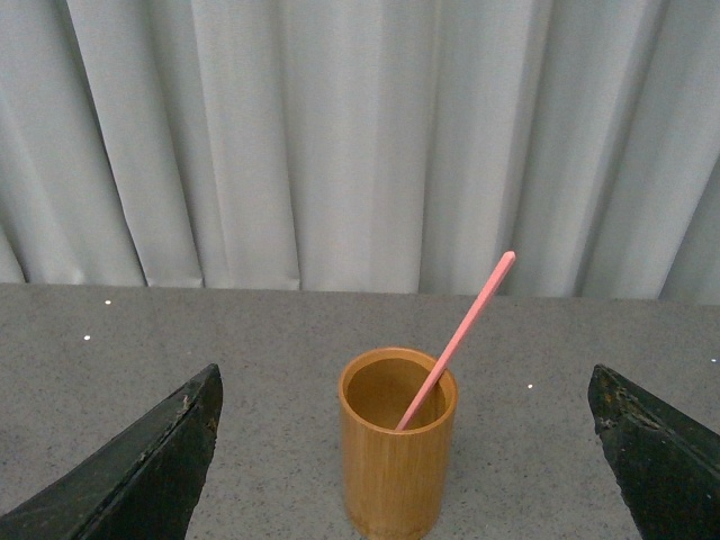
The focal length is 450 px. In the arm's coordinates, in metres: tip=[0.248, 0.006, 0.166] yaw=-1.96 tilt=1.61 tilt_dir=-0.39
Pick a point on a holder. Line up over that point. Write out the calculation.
Holder: pixel (396, 456)
Where the gripper would land: below the image
Gap right in the image ≈ 0.010 m
Gap up in the image ≈ 0.121 m
Image right, in the arm's axes = (cos(yaw), sin(yaw)) = (cos(-1.96), sin(-1.96)) = (-0.379, -0.925)
Image up, in the arm's axes = (-sin(yaw), cos(yaw)) = (0.925, -0.379)
Move = gap right × image right + gap up × image up = 0.010 × (-0.379, -0.925) + 0.121 × (0.925, -0.379) = (0.108, -0.055) m
Target = tip + move = (0.248, 0.006) + (0.108, -0.055) = (0.356, -0.049) m
Distance to move = √(0.108² + (-0.055)²) = 0.121 m
Lined up to begin with (within 0.02 m)? 0.121 ≥ 0.02, so no
